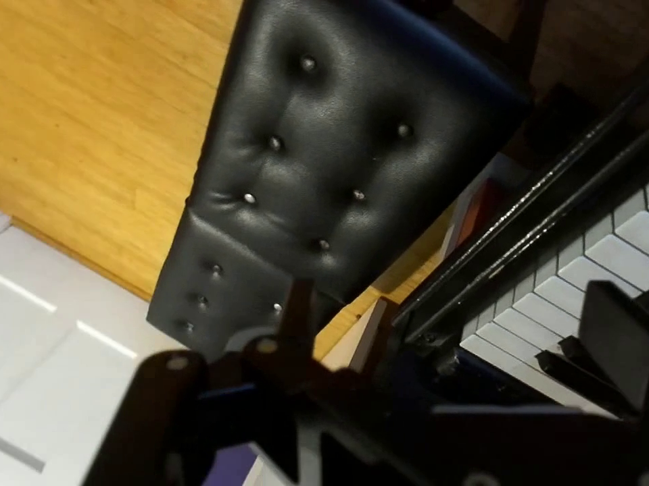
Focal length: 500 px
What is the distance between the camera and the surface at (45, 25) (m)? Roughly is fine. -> 1.46 m.
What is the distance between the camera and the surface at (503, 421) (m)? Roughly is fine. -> 0.09 m.
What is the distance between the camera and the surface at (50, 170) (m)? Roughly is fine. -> 1.94 m.
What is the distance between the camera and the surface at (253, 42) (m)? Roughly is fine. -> 0.62 m.
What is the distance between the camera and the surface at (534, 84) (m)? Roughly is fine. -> 0.96 m.
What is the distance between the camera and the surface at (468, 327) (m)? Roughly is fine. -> 0.41 m.
